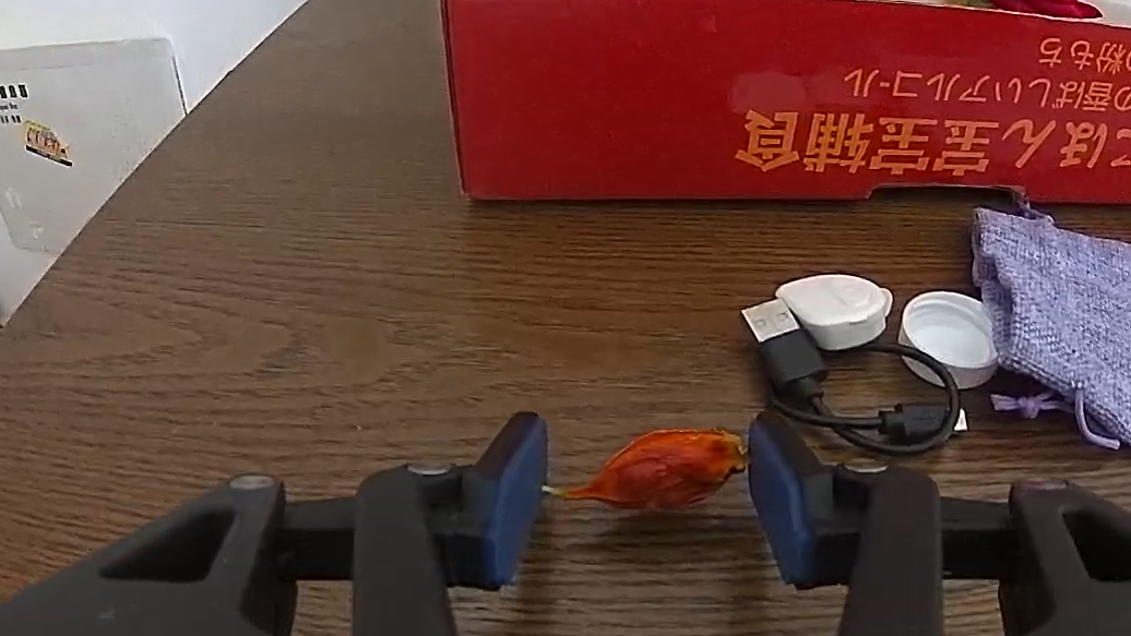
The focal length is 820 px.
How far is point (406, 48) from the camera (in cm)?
37.4
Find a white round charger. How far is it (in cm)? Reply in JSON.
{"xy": [833, 310], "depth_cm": 20.5}
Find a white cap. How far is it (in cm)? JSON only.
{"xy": [953, 337], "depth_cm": 20.5}
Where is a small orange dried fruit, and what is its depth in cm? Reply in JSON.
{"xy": [675, 468], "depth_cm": 15.7}
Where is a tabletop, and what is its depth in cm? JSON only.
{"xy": [276, 266], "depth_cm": 23.5}
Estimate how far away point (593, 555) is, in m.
0.16
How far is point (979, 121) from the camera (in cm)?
24.7
